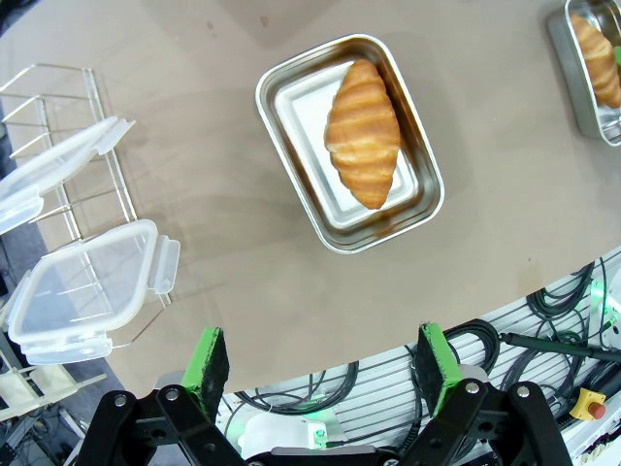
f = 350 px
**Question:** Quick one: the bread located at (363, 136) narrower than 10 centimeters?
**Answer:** yes

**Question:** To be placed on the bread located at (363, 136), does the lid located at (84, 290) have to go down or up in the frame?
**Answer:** up

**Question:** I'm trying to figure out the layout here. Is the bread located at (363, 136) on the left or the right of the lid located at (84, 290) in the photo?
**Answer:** right

